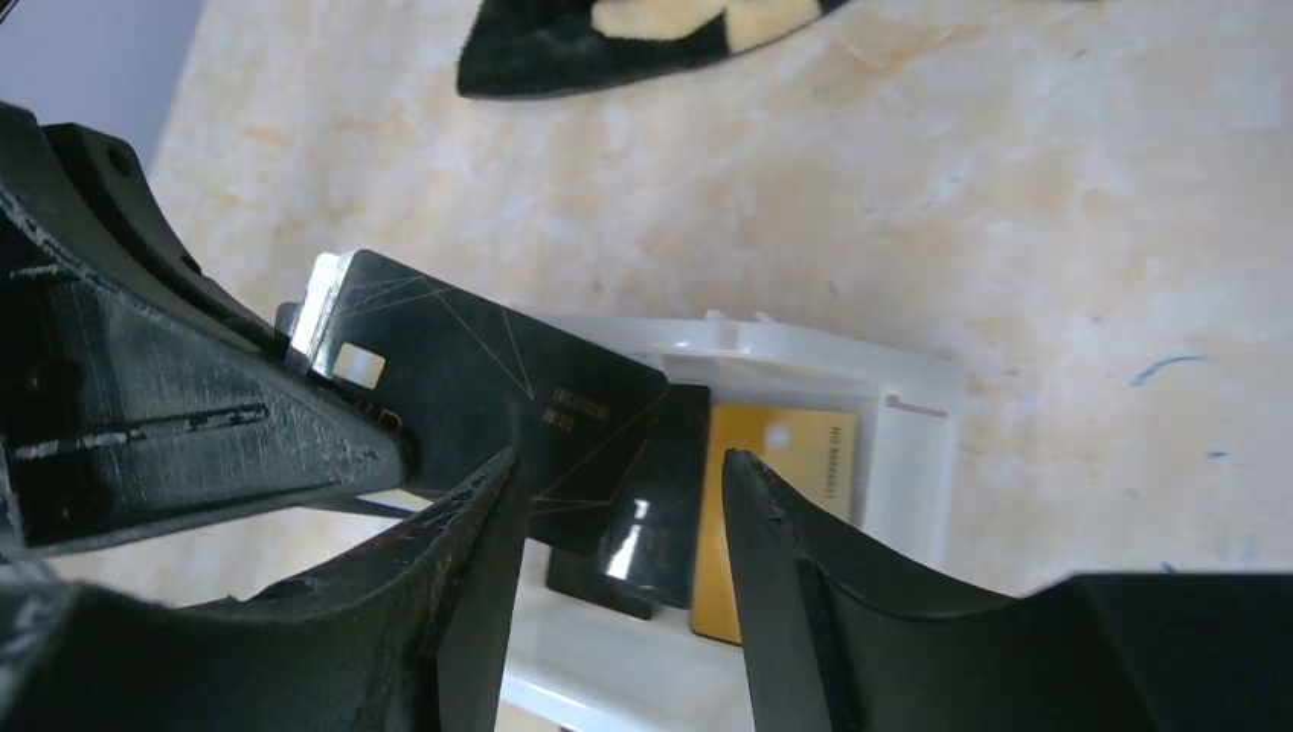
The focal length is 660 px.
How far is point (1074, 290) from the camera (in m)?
0.209
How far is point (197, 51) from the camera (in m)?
0.533
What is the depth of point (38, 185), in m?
0.141
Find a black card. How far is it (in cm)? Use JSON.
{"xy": [491, 382], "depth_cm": 16.7}
